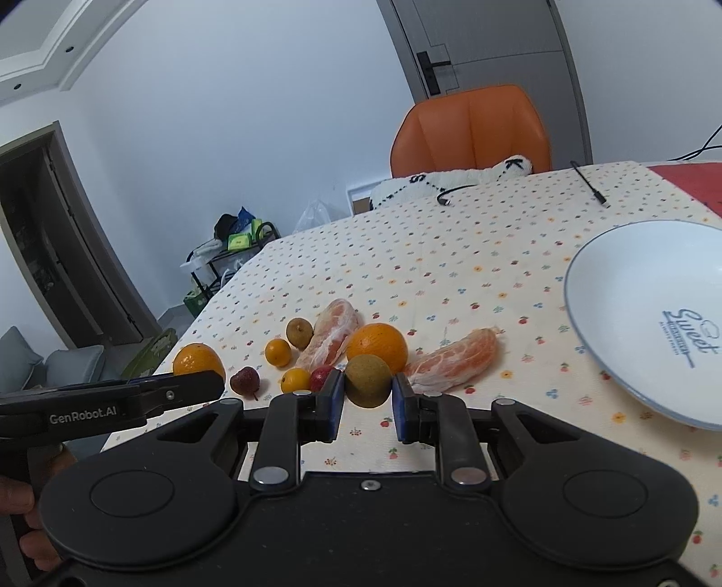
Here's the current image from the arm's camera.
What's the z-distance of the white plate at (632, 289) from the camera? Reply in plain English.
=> The white plate at (632, 289) lies at roughly 0.20 m from the camera.
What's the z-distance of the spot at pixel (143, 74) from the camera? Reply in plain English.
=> The spot at pixel (143, 74) lies at roughly 1.46 m from the camera.
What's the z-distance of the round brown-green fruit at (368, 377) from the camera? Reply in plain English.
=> The round brown-green fruit at (368, 377) lies at roughly 0.13 m from the camera.
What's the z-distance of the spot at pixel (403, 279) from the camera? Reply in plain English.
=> The spot at pixel (403, 279) lies at roughly 0.35 m from the camera.
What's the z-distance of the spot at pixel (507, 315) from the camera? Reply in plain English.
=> The spot at pixel (507, 315) lies at roughly 0.25 m from the camera.
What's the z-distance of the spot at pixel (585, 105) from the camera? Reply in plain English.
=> The spot at pixel (585, 105) lies at roughly 1.26 m from the camera.
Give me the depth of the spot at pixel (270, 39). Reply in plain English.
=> From the lens, the spot at pixel (270, 39) is about 1.35 m away.
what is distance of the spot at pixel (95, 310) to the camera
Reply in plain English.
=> The spot at pixel (95, 310) has a depth from the camera of 2.43 m.
